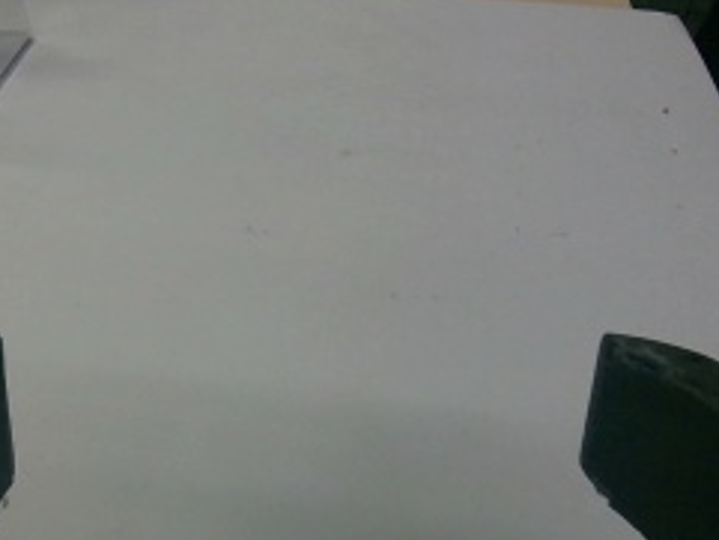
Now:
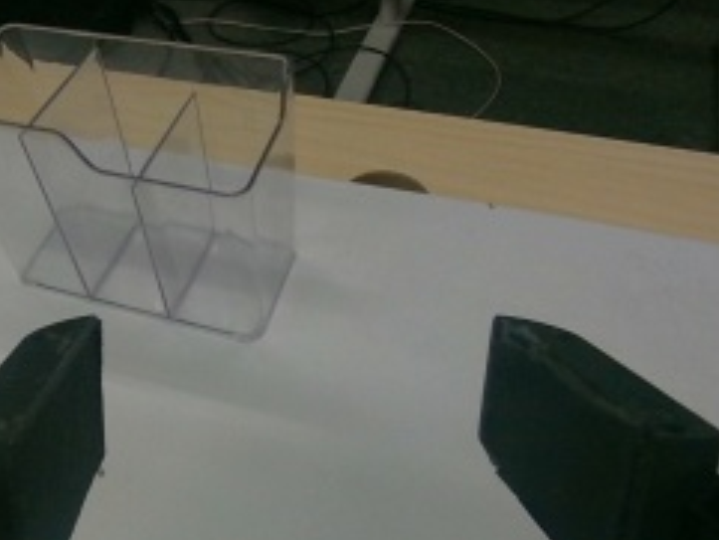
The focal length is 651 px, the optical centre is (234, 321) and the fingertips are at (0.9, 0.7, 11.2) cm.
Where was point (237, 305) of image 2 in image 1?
out of view
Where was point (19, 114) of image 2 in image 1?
out of view
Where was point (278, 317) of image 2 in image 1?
[8, 88]
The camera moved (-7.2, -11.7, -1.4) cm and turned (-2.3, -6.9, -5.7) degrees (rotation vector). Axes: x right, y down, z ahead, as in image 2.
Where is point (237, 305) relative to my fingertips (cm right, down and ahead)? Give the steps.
Match in image 1: out of view, so can't triangulate
Depth ≈ 27.8 cm
Right of the camera = (x − centre x) × depth / focal length = (237 − 234) × 27.8 / 651 = 0.1 cm
Down from the camera = (y − centre y) × depth / focal length = (305 − 321) × 27.8 / 651 = -0.7 cm
From the fingertips = (right, down, depth) − fingertips = (0.1, -0.7, 27.8) − (0.9, 0.7, 11.2) = (-0.8, -1.4, 16.6) cm
Would the fingertips close on that exact spot? no
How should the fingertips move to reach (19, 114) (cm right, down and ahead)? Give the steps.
Match in image 1: out of view, so can't triangulate
Depth ≈ 27.3 cm
Right of the camera = (x − centre x) × depth / focal length = (19 − 234) × 27.3 / 651 = -9.0 cm
Down from the camera = (y − centre y) × depth / focal length = (114 − 321) × 27.3 / 651 = -8.7 cm
From the fingertips = (right, down, depth) − fingertips = (-9.0, -8.7, 27.3) − (0.9, 0.7, 11.2) = (-9.9, -9.4, 16.1) cm
Would the fingertips close on that exact spot? no
